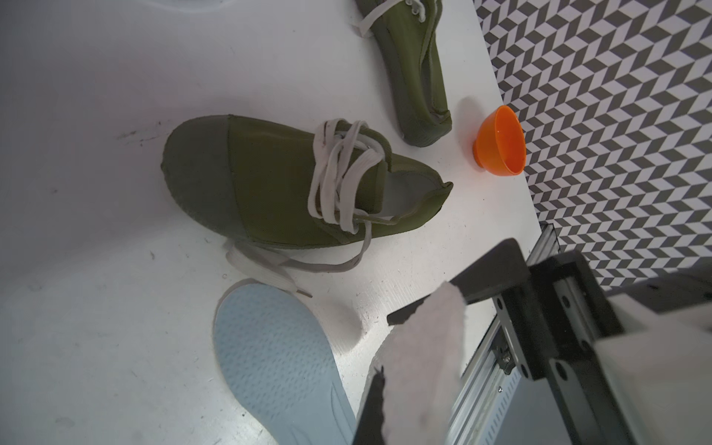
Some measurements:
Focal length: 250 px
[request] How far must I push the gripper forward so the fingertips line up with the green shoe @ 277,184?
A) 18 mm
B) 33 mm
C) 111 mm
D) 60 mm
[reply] C
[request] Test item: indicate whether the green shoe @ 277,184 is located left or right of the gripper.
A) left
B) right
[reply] A
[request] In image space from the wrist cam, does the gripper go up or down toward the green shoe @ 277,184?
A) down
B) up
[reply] B
